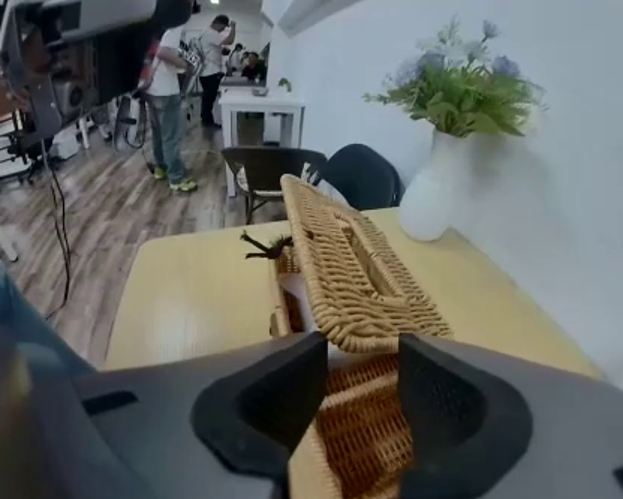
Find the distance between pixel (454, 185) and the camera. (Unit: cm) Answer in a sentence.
The range from the camera to pixel (454, 185) is 32.1 centimetres.
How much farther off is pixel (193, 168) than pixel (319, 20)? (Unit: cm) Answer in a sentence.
Behind pixel (319, 20), at a greater camera distance, sits pixel (193, 168), by 111.7 centimetres.
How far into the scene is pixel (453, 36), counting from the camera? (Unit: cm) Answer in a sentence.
In this image, the depth of pixel (453, 36) is roughly 17.6 centimetres.
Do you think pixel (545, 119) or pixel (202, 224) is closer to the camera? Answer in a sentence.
Between pixel (545, 119) and pixel (202, 224), the one closer to the camera is pixel (545, 119).
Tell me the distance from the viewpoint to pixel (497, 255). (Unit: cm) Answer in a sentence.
Along the camera's viewing axis, pixel (497, 255) is 32.7 centimetres out.
